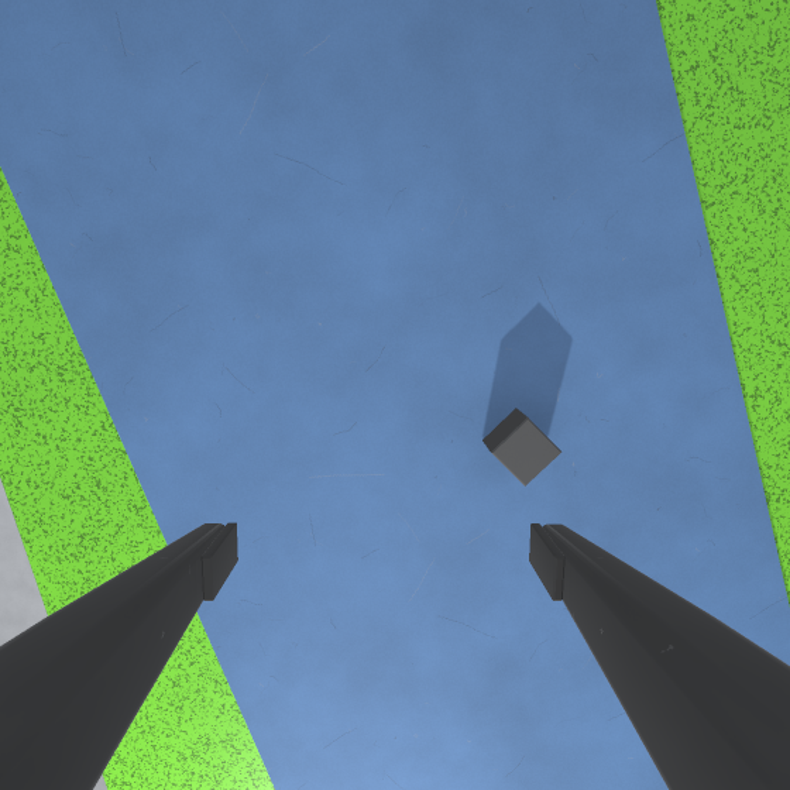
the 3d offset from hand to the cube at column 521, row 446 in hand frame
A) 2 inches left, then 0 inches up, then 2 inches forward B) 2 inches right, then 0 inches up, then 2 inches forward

B

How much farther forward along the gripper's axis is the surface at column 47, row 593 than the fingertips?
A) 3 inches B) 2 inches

A

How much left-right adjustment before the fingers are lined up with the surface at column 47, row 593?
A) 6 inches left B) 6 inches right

A

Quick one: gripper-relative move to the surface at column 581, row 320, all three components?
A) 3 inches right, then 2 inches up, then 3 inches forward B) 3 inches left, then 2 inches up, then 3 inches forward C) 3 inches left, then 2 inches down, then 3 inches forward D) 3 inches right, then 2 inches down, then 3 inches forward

A

